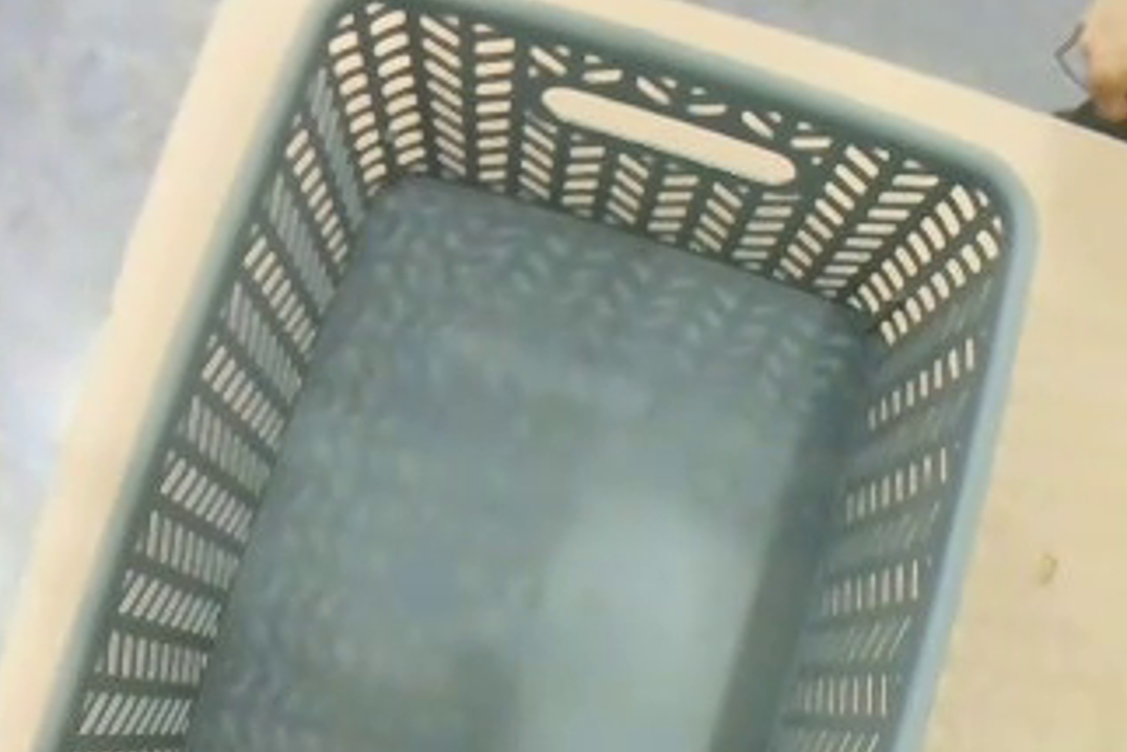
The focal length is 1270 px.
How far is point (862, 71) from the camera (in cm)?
49.1
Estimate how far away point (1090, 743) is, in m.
0.457
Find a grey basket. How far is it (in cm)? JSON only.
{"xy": [519, 599], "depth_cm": 45.1}
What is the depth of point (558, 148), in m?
0.422
